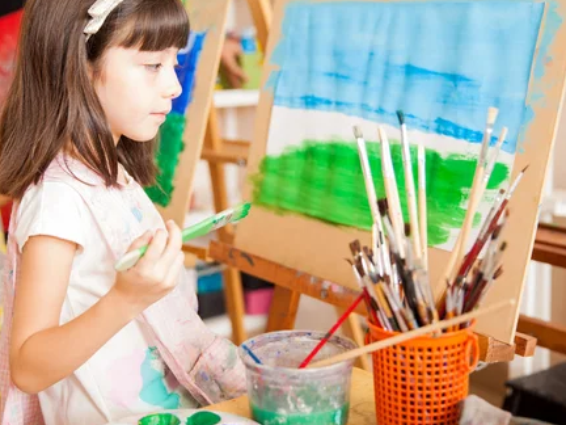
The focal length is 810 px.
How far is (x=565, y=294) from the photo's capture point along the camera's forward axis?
2.61 m

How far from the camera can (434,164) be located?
54.6 inches

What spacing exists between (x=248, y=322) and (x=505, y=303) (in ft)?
8.50

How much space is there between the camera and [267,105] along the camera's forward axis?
172 cm

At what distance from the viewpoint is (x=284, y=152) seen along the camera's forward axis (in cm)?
167

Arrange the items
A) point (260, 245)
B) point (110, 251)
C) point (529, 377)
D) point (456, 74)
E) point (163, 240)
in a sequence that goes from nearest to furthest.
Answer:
1. point (163, 240)
2. point (110, 251)
3. point (456, 74)
4. point (260, 245)
5. point (529, 377)

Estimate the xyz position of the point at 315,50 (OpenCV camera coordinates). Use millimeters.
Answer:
(65, -328, 1646)

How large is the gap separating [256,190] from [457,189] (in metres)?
0.51

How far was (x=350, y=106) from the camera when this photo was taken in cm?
156

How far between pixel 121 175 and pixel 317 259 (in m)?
0.45

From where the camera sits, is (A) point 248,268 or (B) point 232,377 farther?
(A) point 248,268

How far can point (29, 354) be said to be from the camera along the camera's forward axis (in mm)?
987

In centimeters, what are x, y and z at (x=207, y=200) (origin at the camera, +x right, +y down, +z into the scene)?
(-32, -5, 343)

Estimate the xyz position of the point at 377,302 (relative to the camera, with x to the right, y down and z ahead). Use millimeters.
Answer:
(108, 102, 923)

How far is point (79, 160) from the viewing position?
1181 mm

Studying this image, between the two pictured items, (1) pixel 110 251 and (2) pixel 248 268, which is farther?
(2) pixel 248 268

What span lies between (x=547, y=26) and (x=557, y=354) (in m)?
1.63

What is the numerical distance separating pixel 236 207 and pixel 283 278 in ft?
2.20

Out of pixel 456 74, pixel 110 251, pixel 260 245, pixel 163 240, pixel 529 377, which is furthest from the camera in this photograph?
pixel 529 377

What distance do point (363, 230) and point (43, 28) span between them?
669 mm

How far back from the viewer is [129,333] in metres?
1.21

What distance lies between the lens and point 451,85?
138 centimetres

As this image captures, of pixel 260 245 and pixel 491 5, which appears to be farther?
pixel 260 245
